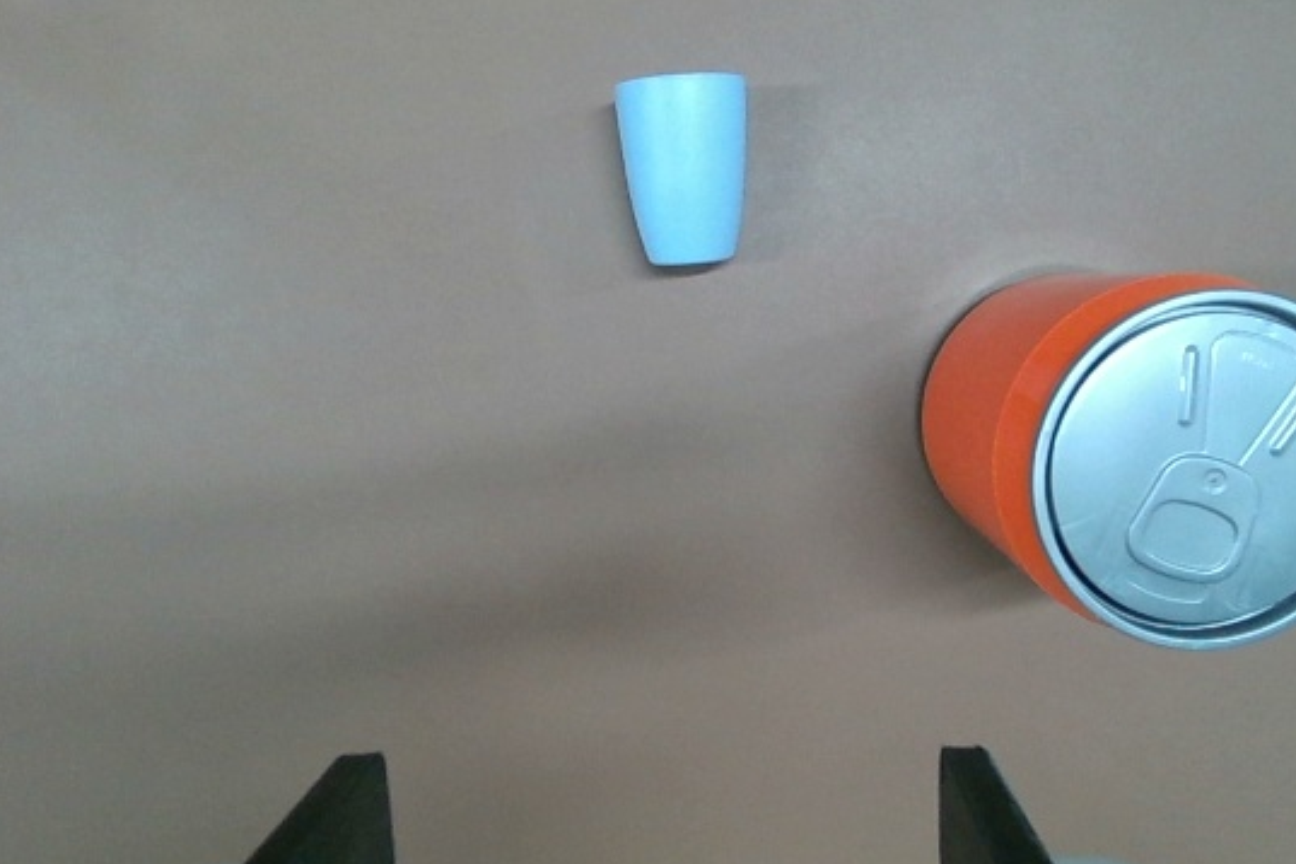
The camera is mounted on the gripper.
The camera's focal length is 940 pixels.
Question: In this image, is the cup @ <681, 119> narrower than 20 cm?
[1] No [2] Yes
Answer: 2

Question: What's the z-distance of the cup @ <681, 119> from the camera?
[1] 30 cm [2] 53 cm
Answer: 2

Question: distance from camera to the can?
[1] 126 cm [2] 24 cm [3] 73 cm [4] 42 cm
Answer: 4

Question: How long would the cup @ <681, 119> be if I held it up to a ruler?
[1] 8 cm [2] 22 cm [3] 11 cm [4] 15 cm
Answer: 3

Question: What is the Euclidean distance between the cup @ <681, 119> and the can @ <1169, 442>?
[1] 31 cm [2] 234 cm [3] 119 cm [4] 61 cm
Answer: 1

